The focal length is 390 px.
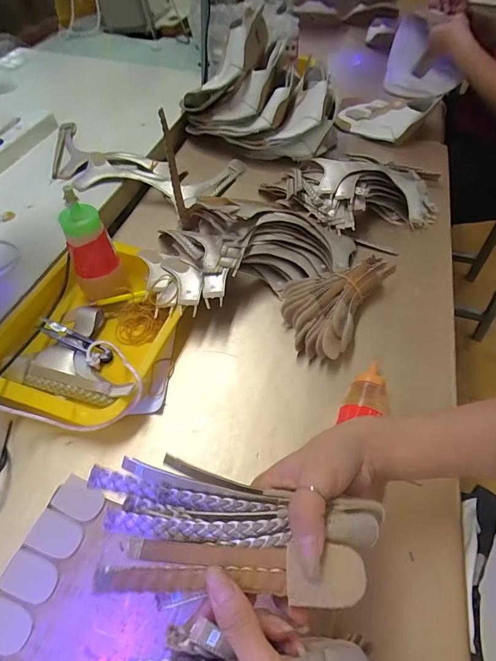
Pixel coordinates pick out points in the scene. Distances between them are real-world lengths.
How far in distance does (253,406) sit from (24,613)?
0.902ft

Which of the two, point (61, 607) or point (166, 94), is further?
point (166, 94)

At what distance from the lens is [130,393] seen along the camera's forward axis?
15.97 inches

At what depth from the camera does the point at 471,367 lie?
1.366 metres

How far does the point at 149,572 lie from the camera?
218 millimetres

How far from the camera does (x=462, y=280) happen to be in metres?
1.597

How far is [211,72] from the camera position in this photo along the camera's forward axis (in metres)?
0.933

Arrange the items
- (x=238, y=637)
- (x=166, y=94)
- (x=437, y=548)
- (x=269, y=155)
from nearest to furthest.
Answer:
(x=238, y=637) < (x=437, y=548) < (x=269, y=155) < (x=166, y=94)

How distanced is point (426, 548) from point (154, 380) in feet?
1.092

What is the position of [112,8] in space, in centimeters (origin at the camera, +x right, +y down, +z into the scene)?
(-36.5, -86.9, 106.9)

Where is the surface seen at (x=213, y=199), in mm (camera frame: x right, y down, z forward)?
(-55, -209, 627)

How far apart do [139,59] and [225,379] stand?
1085mm

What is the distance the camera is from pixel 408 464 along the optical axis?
1.020 ft

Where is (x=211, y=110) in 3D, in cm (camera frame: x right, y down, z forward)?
(-7.3, -43.8, 78.7)

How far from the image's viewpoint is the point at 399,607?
0.344 m

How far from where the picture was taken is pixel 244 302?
550 millimetres

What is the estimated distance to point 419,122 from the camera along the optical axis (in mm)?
782

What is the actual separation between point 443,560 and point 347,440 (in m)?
0.185

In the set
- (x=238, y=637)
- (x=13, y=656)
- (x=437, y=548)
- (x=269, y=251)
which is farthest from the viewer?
(x=269, y=251)

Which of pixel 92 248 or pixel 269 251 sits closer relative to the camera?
pixel 92 248

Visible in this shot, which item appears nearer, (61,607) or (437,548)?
(61,607)

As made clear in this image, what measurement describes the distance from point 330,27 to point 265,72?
108.9 centimetres

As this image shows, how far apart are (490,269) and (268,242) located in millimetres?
1381
